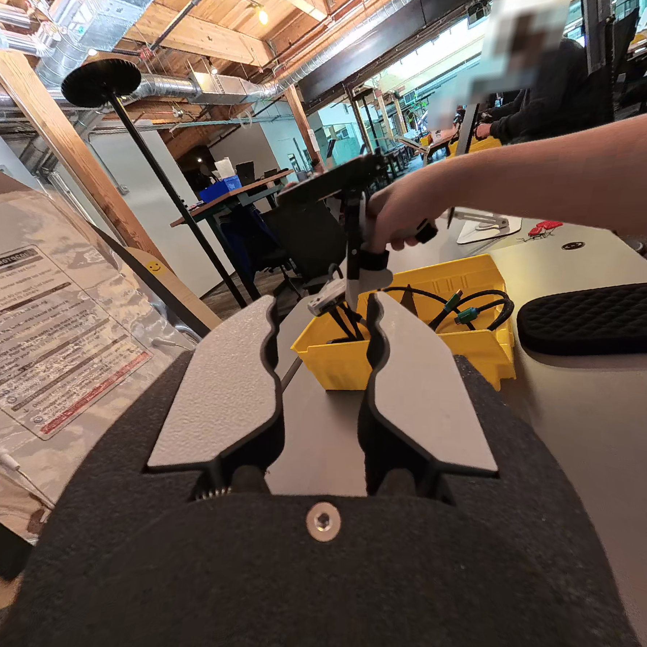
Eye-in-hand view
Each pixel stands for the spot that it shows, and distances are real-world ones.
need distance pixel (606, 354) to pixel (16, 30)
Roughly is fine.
Roughly 394 cm
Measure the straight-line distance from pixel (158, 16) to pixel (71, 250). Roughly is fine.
Roughly 481 cm
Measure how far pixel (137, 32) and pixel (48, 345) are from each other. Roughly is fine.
Roughly 449 cm
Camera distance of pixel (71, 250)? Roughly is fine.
Roughly 35 cm
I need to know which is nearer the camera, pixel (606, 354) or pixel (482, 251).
Pixel (606, 354)
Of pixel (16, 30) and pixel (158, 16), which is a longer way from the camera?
Pixel (158, 16)
